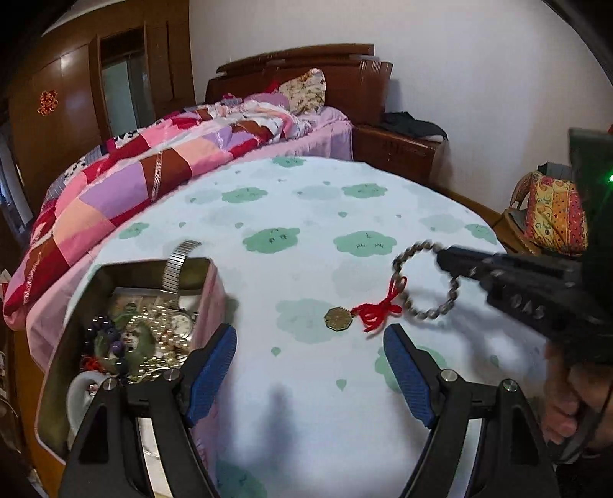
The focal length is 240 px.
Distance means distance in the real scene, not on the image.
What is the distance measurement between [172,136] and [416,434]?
1255 mm

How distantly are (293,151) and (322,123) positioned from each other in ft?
1.37

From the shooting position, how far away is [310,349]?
17.6 cm

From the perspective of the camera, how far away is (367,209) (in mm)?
309

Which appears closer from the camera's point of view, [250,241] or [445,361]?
[445,361]

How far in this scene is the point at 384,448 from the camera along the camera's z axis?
116mm

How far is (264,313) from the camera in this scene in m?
0.20

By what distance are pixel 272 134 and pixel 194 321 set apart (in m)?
1.07

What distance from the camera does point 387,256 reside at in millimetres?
247

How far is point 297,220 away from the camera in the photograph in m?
0.29

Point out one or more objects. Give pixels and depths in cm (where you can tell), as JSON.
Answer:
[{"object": "watch band", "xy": [176, 264]}, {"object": "jade bangle", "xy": [78, 387]}, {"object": "bracelet", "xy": [422, 284]}, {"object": "coin", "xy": [337, 318], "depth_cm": 19.7}, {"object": "pink tin", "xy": [208, 291], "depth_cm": 16.3}]

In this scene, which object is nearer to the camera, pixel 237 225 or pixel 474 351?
pixel 474 351

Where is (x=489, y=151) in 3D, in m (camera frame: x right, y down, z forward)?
(1.206, -0.756, 1.094)

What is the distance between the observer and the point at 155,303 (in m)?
0.20

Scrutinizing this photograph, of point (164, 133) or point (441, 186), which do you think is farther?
point (441, 186)

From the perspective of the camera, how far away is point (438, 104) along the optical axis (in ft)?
3.71

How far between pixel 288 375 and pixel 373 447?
0.08 metres

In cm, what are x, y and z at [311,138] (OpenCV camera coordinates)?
(1.4, -65.6, 111.3)
